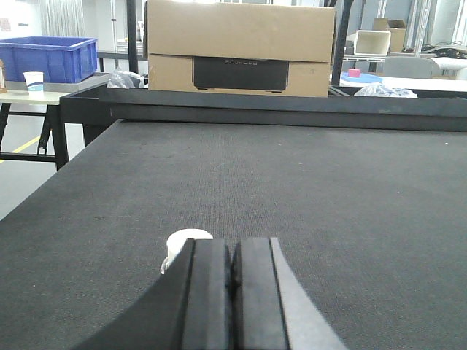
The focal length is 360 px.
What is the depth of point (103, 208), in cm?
48.7
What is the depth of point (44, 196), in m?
0.529
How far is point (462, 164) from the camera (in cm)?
70.0
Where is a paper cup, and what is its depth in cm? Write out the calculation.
Position in the image: (34, 78)
Endpoints: (33, 71), (33, 95)
Apparent span = 95 - 71 = 24 px
Real span ≈ 9.2 cm
Depth = focal length × real span / apparent span = 360 × 9.2 / 24 = 138.0 cm
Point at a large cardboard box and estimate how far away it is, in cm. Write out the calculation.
Position in the image: (224, 47)
Endpoints: (147, 44), (330, 53)
Apparent span = √((330 - 147)² + (53 - 44)²) = 183 px
Real span ≈ 49.4 cm
Depth = focal length × real span / apparent span = 360 × 49.4 / 183 = 97.2 cm
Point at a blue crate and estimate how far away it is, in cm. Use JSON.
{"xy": [67, 60], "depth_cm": 148.3}
